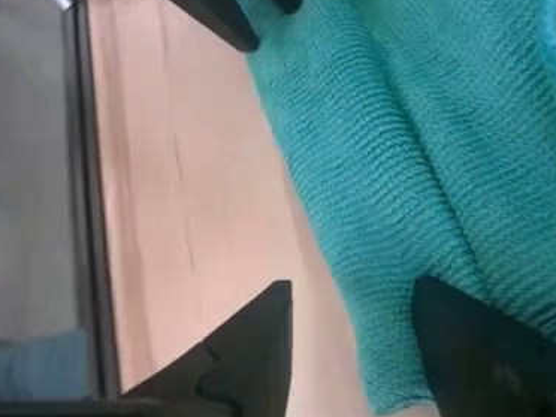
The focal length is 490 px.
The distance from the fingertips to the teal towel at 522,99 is six centimetres.
